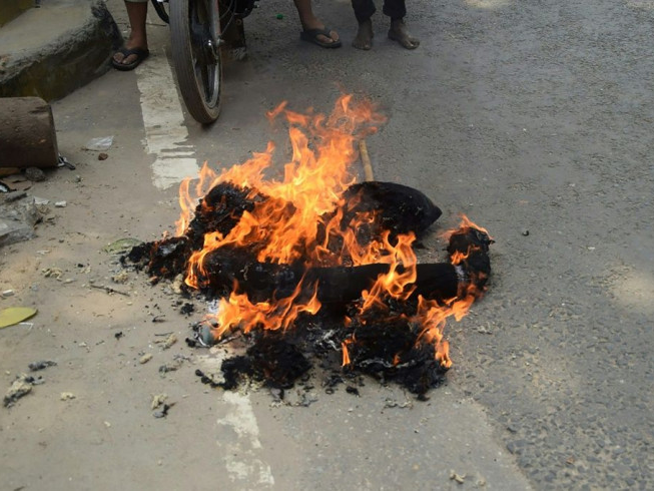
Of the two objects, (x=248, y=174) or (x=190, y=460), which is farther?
(x=248, y=174)

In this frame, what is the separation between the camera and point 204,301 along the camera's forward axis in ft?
12.3

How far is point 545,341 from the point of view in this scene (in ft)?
11.5

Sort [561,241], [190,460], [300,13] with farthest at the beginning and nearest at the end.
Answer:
[300,13], [561,241], [190,460]

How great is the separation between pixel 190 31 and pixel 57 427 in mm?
3263

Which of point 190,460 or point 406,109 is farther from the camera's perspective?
point 406,109

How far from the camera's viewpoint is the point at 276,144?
5.31 m

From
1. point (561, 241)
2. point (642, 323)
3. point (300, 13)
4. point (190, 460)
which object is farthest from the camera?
point (300, 13)

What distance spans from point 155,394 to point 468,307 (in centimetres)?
152

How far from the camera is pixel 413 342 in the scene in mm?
3385

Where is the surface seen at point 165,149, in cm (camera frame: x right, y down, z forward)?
(-111, -66, 526)

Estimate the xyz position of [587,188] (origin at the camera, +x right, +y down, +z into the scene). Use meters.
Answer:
(1.63, -0.35, 4.76)

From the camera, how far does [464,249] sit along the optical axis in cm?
398

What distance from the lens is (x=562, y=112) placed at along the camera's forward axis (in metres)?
5.69

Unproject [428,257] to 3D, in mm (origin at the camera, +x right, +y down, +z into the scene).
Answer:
(553, 63, 4167)

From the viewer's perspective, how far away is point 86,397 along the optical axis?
3.19m

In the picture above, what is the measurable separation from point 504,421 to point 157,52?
4.88 meters

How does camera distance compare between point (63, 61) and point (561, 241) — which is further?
point (63, 61)

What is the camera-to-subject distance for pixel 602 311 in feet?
12.1

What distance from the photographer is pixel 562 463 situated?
288 cm

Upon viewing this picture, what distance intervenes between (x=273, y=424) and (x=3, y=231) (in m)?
2.08

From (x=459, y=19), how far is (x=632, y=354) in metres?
4.71

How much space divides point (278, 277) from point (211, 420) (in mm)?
826
